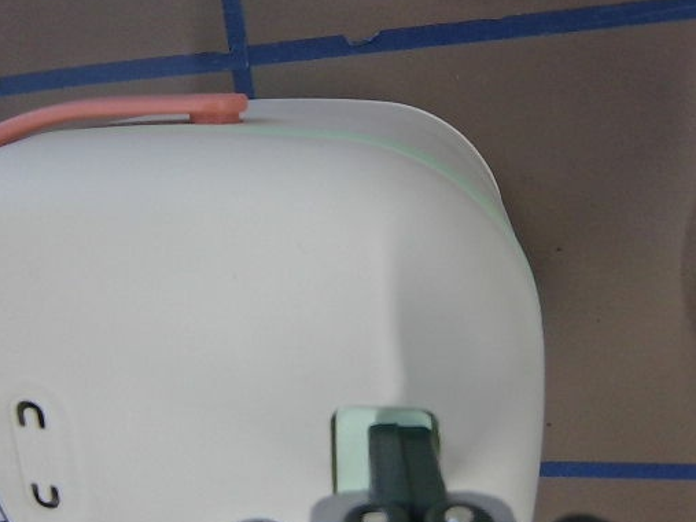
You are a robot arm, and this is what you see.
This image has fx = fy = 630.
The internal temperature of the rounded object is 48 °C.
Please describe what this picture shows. The picture shows a close view of a smooth, rounded object on a flat surface marked with strips of tape, with part of a gripper at the bottom edge.
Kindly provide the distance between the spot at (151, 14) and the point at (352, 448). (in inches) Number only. 9.7
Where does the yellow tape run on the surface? The tape on the surface is blue rather than yellow, and it runs along the top and at the lower right.
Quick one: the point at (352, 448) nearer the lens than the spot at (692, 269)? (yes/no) Yes
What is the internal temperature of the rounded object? 48 °C
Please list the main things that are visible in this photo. White rounded object, coral handle, pale green rectangular part, blue tape, brown surface, gripper
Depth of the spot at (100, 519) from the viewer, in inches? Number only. 7.4
